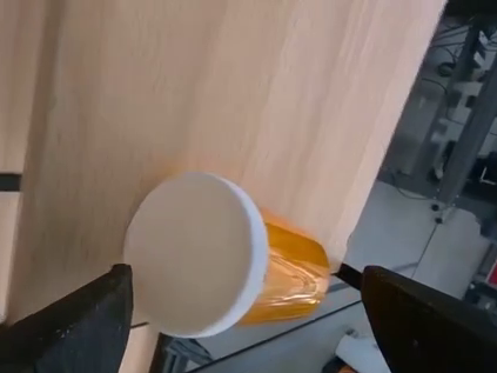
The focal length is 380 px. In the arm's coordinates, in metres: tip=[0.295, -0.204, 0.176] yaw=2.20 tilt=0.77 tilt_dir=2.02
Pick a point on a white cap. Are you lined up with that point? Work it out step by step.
White cap: at (220, 270)
Going straight down, the gripper lands at: (23, 138)
Offset right in the image ≈ -0.010 m, after correcting for the viewing angle (in raw pixels, the point is right of the landing spot)
Offset up in the image ≈ 0.006 m, after correcting for the viewing angle (in raw pixels, the point is below the landing spot)
Image right, in the arm's axes = (cos(yaw), sin(yaw)) = (cos(2.20), sin(2.20)) = (-0.589, 0.808)
Image up, in the arm's axes = (-sin(yaw), cos(yaw)) = (-0.808, -0.589)
Move = offset right × image right + offset up × image up = -0.010 × (-0.589, 0.808) + 0.006 × (-0.808, -0.589) = (0.001, -0.012) m
New position = tip + move = (0.295, -0.204) + (0.001, -0.012) = (0.296, -0.216) m
Length of the move = √(0.001² + (-0.012)²) = 0.012 m
Lined up (within 0.02 m)? 0.012 < 0.02, so yes
